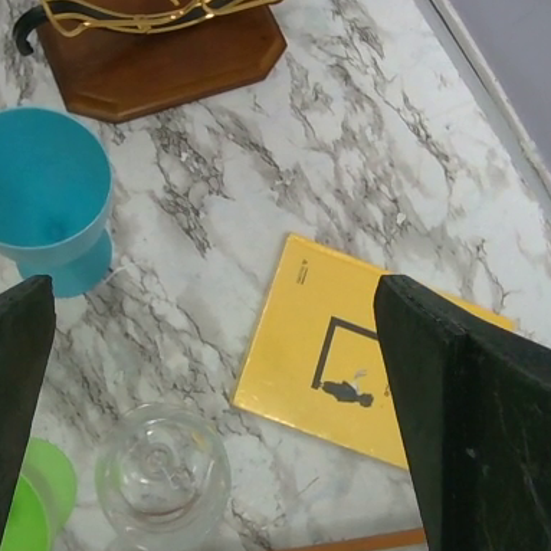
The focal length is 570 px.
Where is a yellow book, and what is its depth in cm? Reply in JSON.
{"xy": [314, 371], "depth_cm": 44.9}
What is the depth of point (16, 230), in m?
0.37
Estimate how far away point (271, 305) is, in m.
0.46
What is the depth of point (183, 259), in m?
0.47
